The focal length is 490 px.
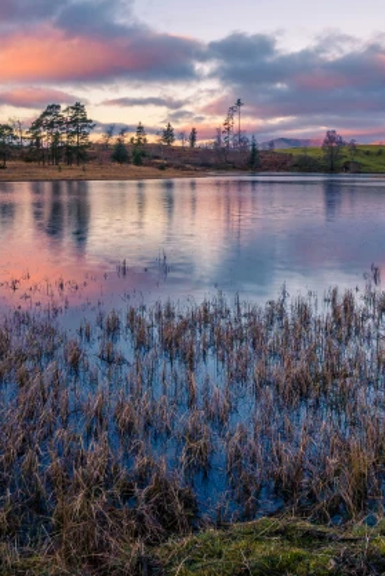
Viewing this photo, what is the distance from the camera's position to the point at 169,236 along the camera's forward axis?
1225 inches

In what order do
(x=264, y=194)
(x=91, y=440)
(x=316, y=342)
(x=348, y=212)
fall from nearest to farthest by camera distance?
(x=91, y=440) → (x=316, y=342) → (x=348, y=212) → (x=264, y=194)

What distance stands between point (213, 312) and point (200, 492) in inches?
334

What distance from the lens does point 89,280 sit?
64.1 feet

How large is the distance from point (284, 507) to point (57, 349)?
714cm

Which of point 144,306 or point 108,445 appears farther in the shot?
point 144,306

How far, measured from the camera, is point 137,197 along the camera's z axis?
58.4 meters

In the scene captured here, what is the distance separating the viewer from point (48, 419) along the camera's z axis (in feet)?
27.5

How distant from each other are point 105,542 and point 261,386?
4905 millimetres

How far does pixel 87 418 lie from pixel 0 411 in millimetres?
1461

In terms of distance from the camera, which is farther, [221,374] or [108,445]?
[221,374]

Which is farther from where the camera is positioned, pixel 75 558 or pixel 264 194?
pixel 264 194

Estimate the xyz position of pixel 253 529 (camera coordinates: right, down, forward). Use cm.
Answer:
(63, 233, 539)

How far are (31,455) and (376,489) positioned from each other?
4.32 meters

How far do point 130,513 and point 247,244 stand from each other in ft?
73.4

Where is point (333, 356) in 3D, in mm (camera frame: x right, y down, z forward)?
(2996, 1380, 10680)

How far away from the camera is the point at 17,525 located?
5957mm

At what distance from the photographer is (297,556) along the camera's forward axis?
4677mm

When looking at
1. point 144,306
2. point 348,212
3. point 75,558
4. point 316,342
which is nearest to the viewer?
point 75,558

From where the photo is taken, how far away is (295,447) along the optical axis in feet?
24.8

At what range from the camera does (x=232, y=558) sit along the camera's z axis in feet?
15.5

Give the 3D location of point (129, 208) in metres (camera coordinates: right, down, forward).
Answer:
(-5.91, -7.63, 46.43)

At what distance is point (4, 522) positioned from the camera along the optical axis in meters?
5.73
